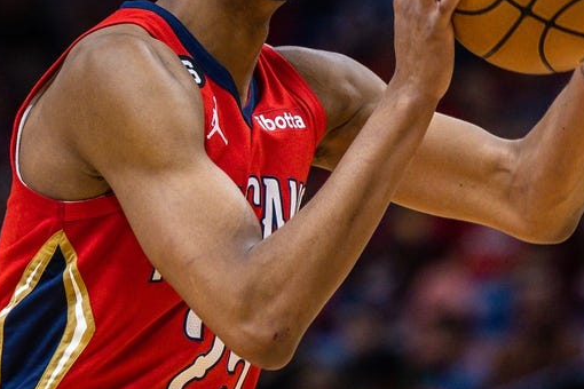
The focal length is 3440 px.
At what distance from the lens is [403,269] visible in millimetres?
19444

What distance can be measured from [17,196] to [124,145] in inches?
27.5

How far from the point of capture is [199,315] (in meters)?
6.61

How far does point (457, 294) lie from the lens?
18198 millimetres

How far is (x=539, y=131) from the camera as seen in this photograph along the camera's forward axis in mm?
8194

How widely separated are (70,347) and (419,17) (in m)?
1.09

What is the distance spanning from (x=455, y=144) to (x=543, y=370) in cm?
846

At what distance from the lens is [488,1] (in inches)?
276

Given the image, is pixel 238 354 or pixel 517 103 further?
pixel 517 103

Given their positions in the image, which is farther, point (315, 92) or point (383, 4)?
point (383, 4)

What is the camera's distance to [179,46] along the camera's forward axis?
758 centimetres

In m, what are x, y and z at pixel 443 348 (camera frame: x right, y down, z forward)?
(0.78, 0.79, 17.67)

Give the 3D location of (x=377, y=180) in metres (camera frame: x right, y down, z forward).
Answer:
(0.16, -0.03, 6.55)

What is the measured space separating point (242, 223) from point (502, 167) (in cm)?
189

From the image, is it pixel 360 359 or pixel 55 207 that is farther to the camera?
pixel 360 359

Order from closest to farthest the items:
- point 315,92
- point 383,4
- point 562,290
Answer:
point 315,92
point 562,290
point 383,4

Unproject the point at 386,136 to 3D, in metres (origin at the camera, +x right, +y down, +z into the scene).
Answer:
(0.18, -0.11, 6.60)

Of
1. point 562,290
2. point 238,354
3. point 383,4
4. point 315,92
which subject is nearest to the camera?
point 238,354

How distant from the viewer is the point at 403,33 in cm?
682

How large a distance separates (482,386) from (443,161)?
8830 millimetres

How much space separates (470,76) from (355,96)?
1184 centimetres

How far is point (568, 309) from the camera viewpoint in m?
17.4

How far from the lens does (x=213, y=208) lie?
6.61m
